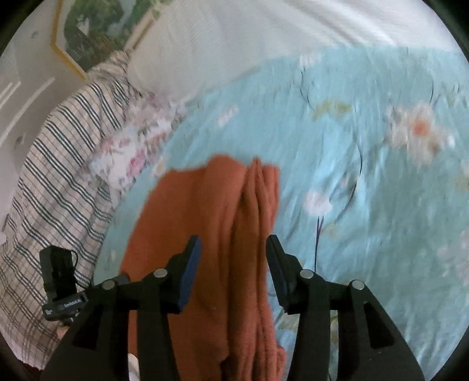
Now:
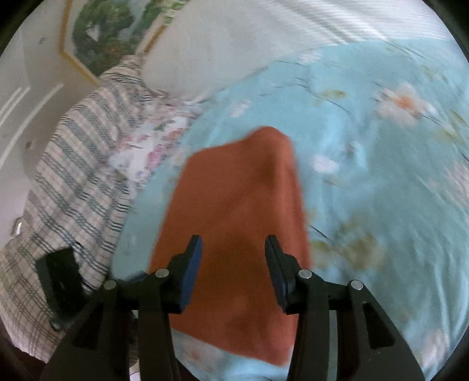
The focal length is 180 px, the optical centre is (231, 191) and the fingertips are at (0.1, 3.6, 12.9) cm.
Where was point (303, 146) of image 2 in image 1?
[293, 175]
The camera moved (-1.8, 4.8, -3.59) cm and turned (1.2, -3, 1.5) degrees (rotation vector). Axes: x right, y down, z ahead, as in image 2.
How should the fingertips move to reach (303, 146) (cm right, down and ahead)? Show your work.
Match in image 1: (293, 175)
Lens distortion: too large to triangulate
Estimated depth ≈ 23.5 cm
Right of the camera ≈ 10.2 cm
Down from the camera ≈ -6.3 cm
From the fingertips = (right, down, depth) − fingertips = (10.2, -6.3, 23.5) − (0.1, 3.6, 12.9) = (10.1, -9.9, 10.6) cm
Is that point where the fingertips would close? no
